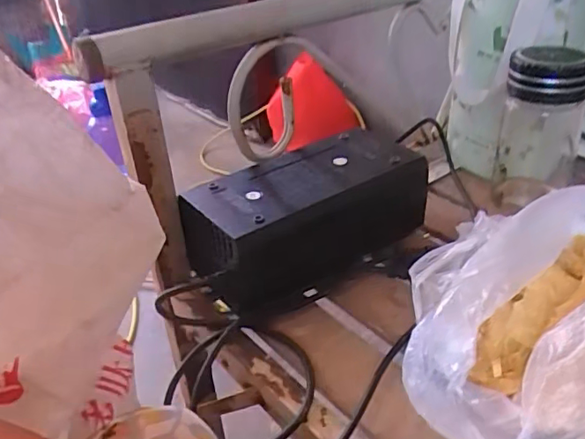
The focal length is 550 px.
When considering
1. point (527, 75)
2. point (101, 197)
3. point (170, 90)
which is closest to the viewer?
point (101, 197)

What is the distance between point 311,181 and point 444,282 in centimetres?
14.7

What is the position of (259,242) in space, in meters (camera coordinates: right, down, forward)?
(-0.026, 0.019, 0.444)

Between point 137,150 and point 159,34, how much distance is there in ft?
0.309

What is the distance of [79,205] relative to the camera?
0.315 metres

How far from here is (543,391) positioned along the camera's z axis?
325 mm

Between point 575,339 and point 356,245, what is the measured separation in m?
0.239

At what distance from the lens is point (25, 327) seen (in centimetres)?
35.1

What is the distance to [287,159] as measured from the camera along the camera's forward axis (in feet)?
1.700

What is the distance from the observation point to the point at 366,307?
0.469 m

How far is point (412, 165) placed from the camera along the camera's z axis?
0.501 m

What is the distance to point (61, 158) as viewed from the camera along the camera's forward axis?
297 mm

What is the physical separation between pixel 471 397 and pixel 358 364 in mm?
98

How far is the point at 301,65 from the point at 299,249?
0.778 metres

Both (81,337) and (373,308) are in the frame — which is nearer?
(81,337)

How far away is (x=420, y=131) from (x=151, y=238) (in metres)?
0.412

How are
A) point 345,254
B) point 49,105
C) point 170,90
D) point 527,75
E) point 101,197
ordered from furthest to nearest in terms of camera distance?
point 170,90 → point 345,254 → point 527,75 → point 101,197 → point 49,105

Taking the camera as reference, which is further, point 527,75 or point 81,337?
point 527,75

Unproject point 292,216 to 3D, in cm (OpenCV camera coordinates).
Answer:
(0.0, -0.2, 44.4)

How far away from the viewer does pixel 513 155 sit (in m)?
0.570

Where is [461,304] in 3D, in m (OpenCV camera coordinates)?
(0.115, 0.058, 0.375)

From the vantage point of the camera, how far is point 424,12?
0.572m
